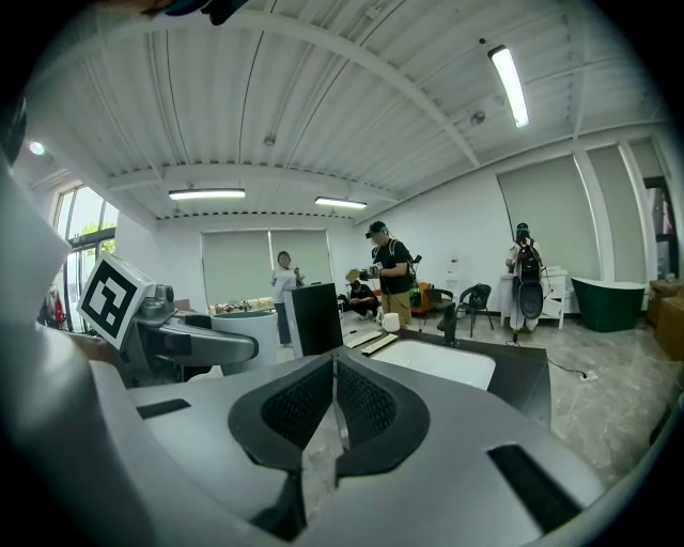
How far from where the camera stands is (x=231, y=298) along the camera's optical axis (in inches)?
133.39

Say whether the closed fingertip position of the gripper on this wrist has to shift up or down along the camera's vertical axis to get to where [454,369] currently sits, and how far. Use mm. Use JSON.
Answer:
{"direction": "down", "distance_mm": 257}

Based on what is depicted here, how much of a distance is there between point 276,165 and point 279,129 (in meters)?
0.678

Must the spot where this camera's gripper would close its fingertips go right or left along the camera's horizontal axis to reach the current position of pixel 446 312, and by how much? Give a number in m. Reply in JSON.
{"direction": "right", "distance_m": 0.427}

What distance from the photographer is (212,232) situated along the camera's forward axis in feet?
10.305

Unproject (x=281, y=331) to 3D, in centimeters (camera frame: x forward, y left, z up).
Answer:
(242.3, 94.5, -93.5)

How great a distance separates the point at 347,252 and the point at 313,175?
2.741 meters

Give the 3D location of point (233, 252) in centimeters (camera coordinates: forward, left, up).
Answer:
(345.1, 256.9, 50.2)

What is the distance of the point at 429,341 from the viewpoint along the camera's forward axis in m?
0.643

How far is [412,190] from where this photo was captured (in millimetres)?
3138

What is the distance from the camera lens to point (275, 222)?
383.5 cm

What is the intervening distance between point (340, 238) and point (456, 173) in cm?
333.8

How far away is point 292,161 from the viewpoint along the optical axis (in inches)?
80.09

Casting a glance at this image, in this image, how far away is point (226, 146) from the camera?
1.411 m

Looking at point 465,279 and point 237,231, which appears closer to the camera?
point 465,279

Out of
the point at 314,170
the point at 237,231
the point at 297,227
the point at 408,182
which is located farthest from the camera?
the point at 297,227

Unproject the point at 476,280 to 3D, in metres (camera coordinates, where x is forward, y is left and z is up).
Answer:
(2.423, -2.458, -0.126)

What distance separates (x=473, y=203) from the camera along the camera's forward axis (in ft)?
7.494

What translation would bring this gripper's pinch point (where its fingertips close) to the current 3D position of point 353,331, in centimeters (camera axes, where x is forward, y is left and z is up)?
(278.4, -24.2, -103.0)

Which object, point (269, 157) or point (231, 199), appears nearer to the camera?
point (269, 157)

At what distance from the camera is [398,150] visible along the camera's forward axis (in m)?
1.984

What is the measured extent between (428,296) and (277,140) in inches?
127.21

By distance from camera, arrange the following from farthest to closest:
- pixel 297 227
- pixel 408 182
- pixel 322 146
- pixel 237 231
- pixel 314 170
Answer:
pixel 297 227
pixel 237 231
pixel 408 182
pixel 314 170
pixel 322 146

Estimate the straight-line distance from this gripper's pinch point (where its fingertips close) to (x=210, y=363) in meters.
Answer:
0.110

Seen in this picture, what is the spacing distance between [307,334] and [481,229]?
10.468 feet

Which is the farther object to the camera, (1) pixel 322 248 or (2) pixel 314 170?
(1) pixel 322 248

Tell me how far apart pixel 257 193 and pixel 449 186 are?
12.308 ft
